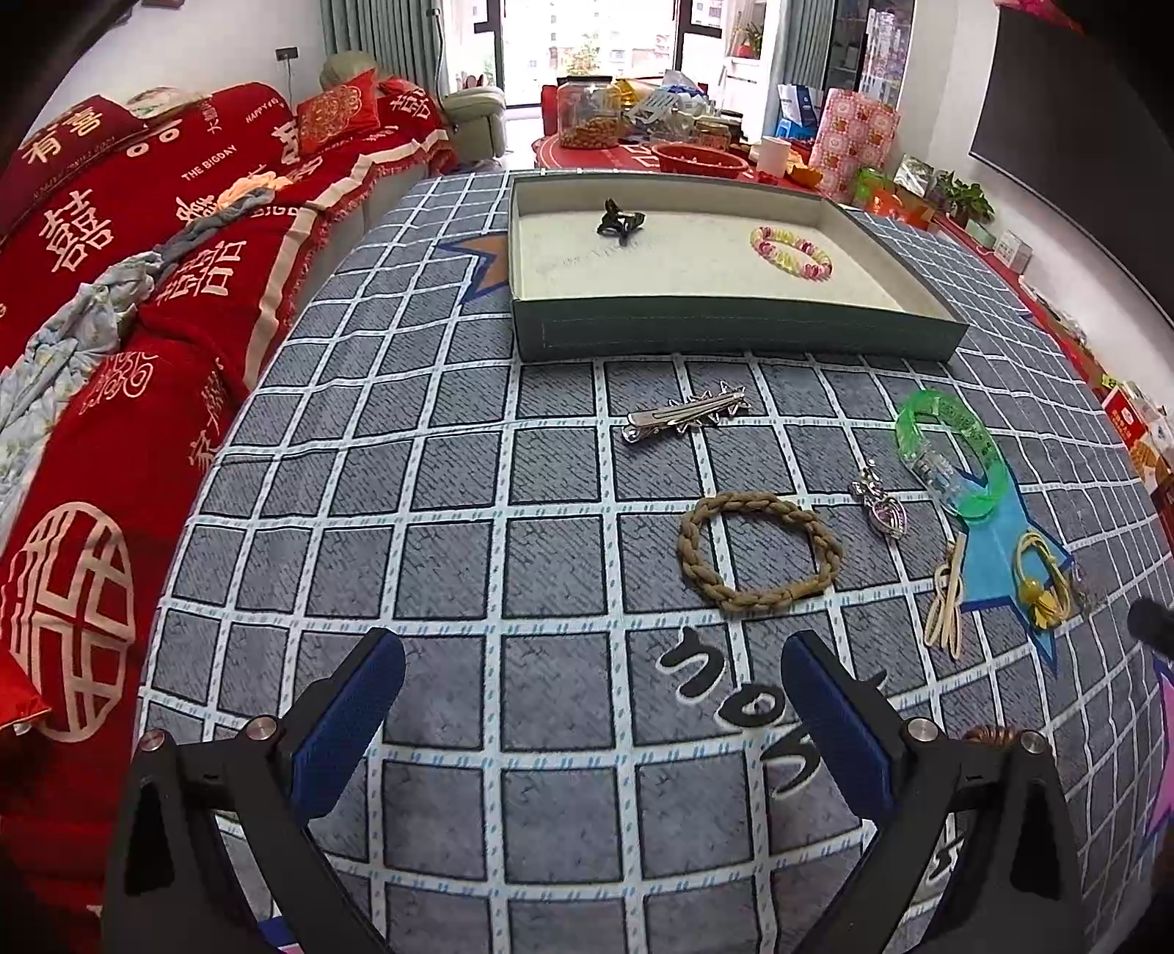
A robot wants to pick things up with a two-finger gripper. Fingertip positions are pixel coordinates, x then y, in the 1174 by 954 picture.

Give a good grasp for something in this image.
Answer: [[926, 536], [980, 571]]

